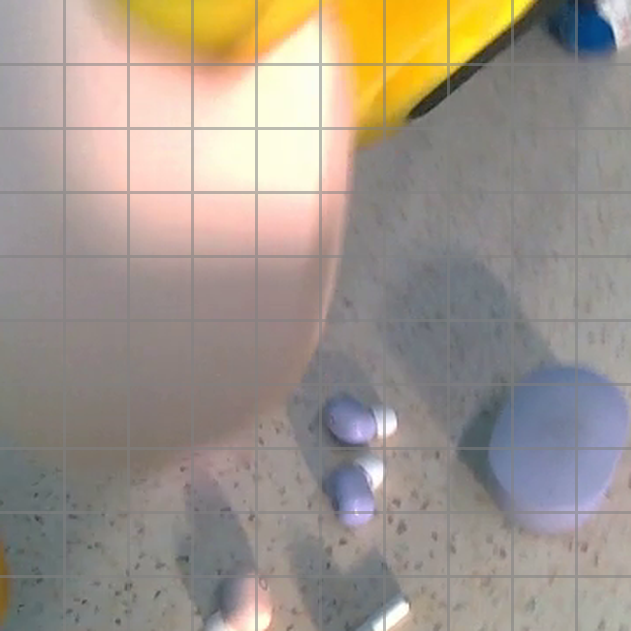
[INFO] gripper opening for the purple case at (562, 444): 1.6 in
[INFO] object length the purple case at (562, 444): 2.3 in
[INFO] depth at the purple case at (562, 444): 8.7 in
